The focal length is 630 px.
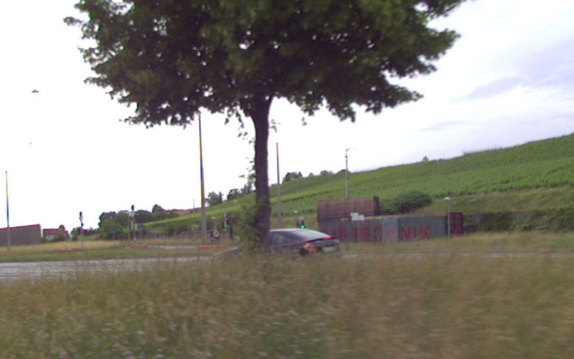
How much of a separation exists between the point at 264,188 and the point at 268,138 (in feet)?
2.60

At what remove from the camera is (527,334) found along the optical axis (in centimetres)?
404

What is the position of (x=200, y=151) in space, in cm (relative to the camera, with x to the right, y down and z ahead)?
(-773, -240, 5623)

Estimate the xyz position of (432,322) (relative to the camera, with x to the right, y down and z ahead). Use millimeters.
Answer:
(1138, 1092, 4931)

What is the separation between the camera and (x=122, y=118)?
988 cm

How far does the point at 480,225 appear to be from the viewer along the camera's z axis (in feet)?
211

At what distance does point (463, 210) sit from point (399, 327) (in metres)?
65.3

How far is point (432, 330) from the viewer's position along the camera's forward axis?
17.3 feet

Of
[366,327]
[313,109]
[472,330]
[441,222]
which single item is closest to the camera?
[472,330]

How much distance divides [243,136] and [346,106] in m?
1.72

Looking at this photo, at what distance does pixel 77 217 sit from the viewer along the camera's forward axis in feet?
225

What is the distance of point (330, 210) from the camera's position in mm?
74703

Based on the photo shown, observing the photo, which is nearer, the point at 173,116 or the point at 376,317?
the point at 376,317

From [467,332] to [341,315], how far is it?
66.0 inches

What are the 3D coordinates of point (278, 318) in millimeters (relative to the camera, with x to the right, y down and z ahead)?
(-84, 1292, 5926)

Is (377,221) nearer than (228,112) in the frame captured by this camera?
No

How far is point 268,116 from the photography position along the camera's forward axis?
404 inches

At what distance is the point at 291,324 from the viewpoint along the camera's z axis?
5.84 m

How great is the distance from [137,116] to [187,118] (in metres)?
0.85

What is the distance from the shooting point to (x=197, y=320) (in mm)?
6007

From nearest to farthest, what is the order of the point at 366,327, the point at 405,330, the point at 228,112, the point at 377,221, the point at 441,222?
the point at 405,330 < the point at 366,327 < the point at 228,112 < the point at 441,222 < the point at 377,221

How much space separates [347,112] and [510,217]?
55.8 m

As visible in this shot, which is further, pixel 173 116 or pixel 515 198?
pixel 515 198
